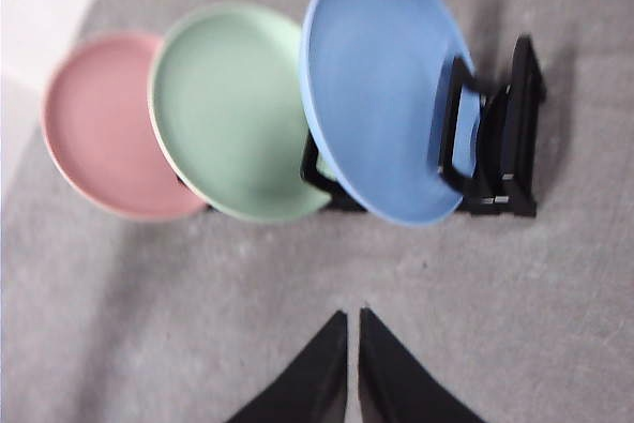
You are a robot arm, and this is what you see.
What's the move from fingertips to the blue plate near column 381, row 38, per gripper axis in inches? Use a full sentence.
Answer: The displacement from the fingertips to the blue plate near column 381, row 38 in the end-effector frame is 0.9 inches right, 2.4 inches up and 11.4 inches forward.
Give the horizontal offset in the image from the fingertips to the green plate near column 227, row 115. Answer in inches. Use a full sentence.
Answer: The side offset from the fingertips to the green plate near column 227, row 115 works out to 4.3 inches left.
how far ahead along the gripper direction is the green plate near column 227, row 115
Answer in inches. Use a full sentence.
Answer: The forward offset of the green plate near column 227, row 115 from the gripper's fingertips along the gripper's pointing direction is 12.7 inches.
